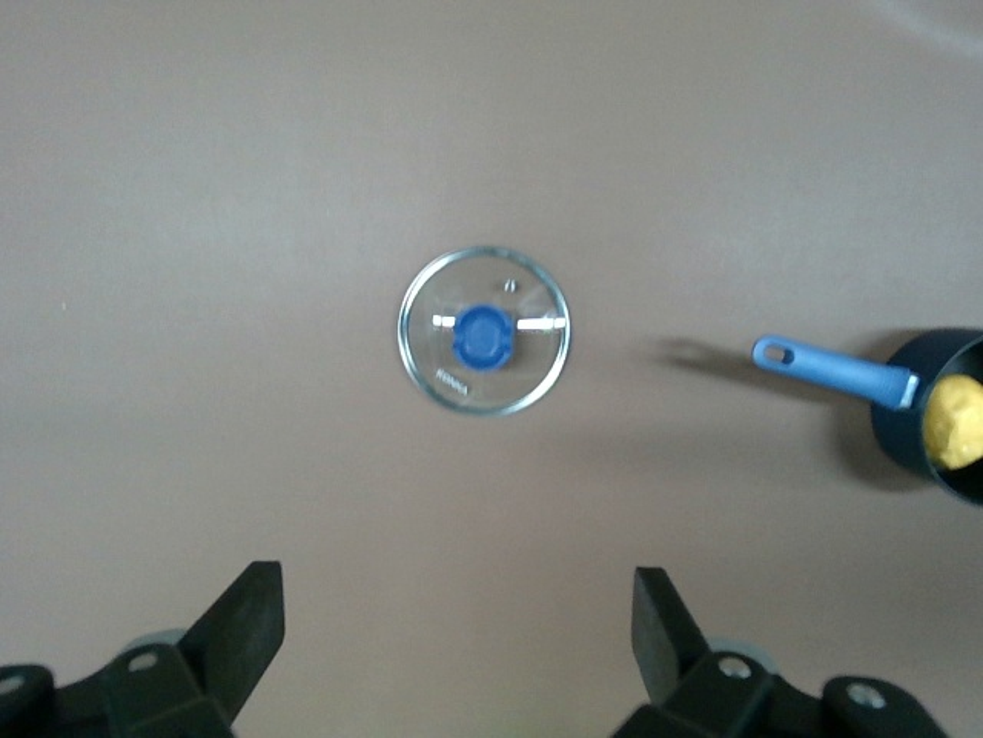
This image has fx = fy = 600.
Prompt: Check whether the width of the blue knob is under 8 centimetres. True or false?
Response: true

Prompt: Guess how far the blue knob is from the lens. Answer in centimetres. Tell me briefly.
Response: I'd estimate 55.0 centimetres.

